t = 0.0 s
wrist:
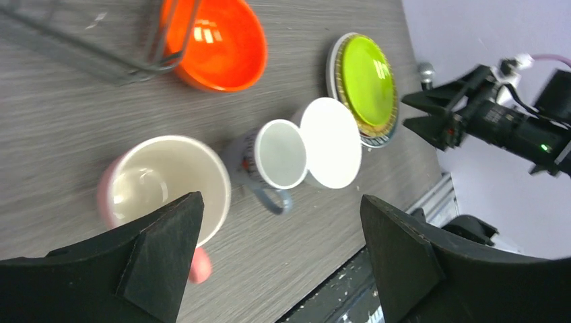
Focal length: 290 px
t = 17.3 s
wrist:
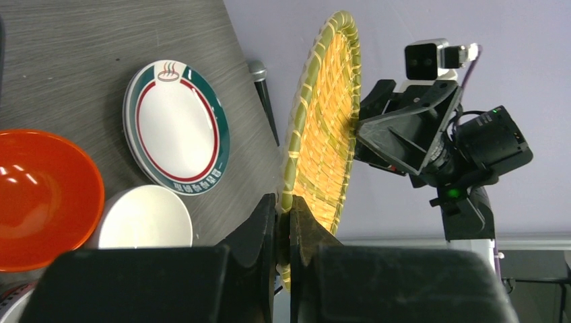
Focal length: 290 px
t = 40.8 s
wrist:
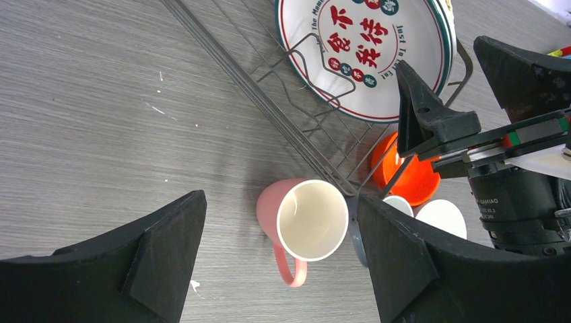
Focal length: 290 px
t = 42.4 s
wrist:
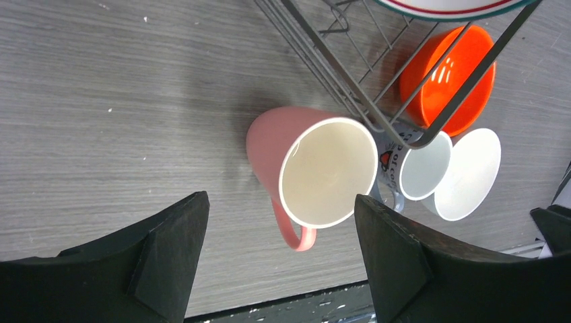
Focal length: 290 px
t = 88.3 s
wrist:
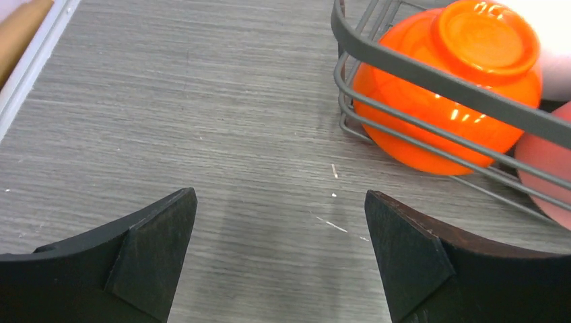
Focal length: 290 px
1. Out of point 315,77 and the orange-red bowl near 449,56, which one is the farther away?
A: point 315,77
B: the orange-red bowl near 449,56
A
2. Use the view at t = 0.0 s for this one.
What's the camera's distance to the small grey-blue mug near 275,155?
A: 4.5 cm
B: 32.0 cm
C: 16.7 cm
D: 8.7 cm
B
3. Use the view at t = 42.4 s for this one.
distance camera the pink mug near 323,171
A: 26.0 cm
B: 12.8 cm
A
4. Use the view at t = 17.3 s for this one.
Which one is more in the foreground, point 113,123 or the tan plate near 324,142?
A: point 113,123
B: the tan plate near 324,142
B
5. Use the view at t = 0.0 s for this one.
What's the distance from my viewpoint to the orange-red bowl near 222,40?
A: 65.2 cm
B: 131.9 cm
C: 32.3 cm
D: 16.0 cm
C
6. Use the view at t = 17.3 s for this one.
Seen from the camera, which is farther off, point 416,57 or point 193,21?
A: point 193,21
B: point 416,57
A
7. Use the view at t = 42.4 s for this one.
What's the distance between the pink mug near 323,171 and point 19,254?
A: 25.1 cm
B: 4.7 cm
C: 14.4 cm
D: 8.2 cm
A
